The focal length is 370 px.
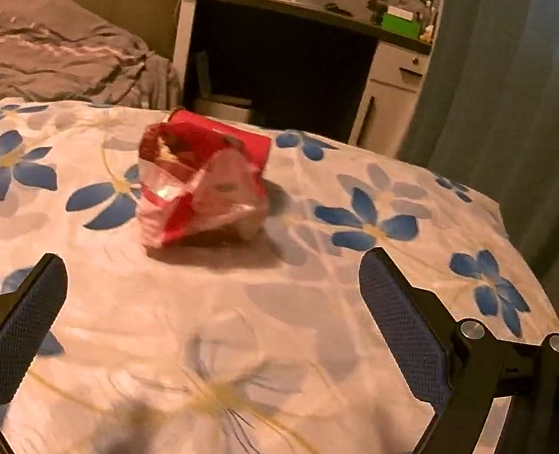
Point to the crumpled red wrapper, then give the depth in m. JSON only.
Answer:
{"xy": [200, 188], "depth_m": 0.203}

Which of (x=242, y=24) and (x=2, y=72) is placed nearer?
(x=2, y=72)

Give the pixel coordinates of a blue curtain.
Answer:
(545, 16)

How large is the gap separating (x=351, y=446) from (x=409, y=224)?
22.8cm

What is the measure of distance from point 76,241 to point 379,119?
1.293 meters

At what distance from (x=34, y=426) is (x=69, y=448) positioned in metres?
0.019

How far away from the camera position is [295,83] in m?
1.472

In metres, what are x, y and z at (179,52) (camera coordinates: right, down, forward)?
(-0.345, -0.615, 1.133)

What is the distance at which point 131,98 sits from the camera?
3.151 feet

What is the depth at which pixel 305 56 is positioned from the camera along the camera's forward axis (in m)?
1.394

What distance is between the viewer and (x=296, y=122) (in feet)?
5.139

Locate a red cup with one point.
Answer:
[236, 138]

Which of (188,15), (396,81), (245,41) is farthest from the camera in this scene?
(245,41)

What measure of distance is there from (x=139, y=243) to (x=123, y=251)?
14 mm

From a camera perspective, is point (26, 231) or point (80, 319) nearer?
point (80, 319)

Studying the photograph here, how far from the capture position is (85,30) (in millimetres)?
1081

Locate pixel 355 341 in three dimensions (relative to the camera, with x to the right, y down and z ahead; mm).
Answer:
(46, 68, 202)

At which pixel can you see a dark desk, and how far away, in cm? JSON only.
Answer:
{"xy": [295, 58], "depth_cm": 140.6}

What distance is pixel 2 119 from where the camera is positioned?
0.974 ft

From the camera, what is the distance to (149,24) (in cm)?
125.1

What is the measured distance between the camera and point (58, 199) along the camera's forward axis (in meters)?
0.235
